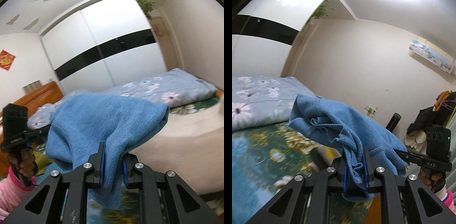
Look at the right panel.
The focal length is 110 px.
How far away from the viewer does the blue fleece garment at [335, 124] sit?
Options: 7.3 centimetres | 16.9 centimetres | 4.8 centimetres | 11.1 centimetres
11.1 centimetres
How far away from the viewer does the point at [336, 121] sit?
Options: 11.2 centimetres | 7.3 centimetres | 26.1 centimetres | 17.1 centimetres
11.2 centimetres
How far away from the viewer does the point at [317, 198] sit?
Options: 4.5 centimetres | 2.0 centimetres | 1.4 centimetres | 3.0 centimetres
4.5 centimetres
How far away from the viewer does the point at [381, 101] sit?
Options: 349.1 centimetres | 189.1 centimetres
189.1 centimetres
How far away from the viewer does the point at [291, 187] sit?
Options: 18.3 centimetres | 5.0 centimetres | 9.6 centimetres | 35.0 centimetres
5.0 centimetres
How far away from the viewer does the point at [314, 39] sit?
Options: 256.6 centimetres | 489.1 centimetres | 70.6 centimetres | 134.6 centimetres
256.6 centimetres
